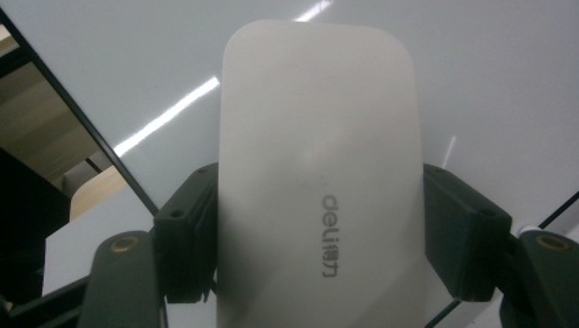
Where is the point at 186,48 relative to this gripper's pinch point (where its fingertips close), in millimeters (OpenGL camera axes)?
(-52, 55, -7)

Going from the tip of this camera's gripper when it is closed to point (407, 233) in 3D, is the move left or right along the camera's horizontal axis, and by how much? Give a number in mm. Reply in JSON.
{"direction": "right", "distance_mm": 26}

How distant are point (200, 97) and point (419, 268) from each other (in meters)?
0.101

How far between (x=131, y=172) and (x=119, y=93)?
1.25 inches

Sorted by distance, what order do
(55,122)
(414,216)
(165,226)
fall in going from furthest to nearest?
(55,122), (414,216), (165,226)

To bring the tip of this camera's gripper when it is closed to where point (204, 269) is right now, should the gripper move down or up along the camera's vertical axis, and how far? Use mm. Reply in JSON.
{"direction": "down", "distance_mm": 19}

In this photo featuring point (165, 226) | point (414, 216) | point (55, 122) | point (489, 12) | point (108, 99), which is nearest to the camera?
point (165, 226)

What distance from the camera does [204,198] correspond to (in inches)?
3.03

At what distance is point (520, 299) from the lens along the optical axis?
6.1 cm

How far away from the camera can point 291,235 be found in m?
0.083

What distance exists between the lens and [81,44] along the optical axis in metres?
0.114

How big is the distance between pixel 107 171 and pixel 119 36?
0.356 m

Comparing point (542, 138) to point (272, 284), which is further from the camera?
point (542, 138)

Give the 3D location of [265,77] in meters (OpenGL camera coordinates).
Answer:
(-0.007, 0.026, -0.088)

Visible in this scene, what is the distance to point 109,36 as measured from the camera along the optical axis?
0.380 feet

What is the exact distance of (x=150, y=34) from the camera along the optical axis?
11.9 centimetres

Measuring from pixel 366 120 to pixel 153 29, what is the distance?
0.093m

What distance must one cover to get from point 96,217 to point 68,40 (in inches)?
10.22

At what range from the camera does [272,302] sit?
81mm

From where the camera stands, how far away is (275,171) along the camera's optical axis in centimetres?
8.5

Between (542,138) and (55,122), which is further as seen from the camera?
(55,122)

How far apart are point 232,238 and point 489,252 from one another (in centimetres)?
6.4

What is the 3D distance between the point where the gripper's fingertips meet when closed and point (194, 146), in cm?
5.1

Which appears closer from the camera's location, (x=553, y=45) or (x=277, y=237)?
(x=277, y=237)

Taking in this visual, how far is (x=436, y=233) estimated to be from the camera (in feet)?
0.271

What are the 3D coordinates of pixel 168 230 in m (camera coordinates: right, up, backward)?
(-0.027, -0.015, -0.066)

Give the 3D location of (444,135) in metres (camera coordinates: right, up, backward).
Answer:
(0.073, 0.013, -0.139)
